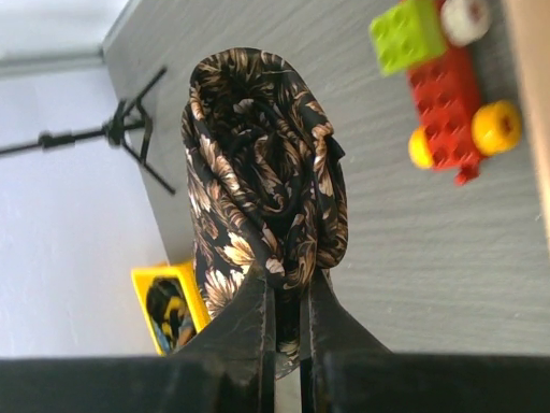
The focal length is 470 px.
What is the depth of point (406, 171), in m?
0.34
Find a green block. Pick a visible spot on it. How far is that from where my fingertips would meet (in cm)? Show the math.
Where the fingertips would meet: pixel (292, 269), depth ≈ 14.9 cm
Green block: pixel (406, 32), depth ≈ 25.4 cm
Ahead = object depth - fingertip depth = 25.4 - 14.9 = 10.5 cm
Right of the fingertips ≈ 6.1 cm
Down from the fingertips ≈ -11.7 cm
Straight-line distance = √(ahead² + right² + down²) = √(10.5² + 6.1² + (-11.7)²) = 16.9 cm
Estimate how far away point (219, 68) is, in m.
0.14
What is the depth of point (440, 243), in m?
0.34
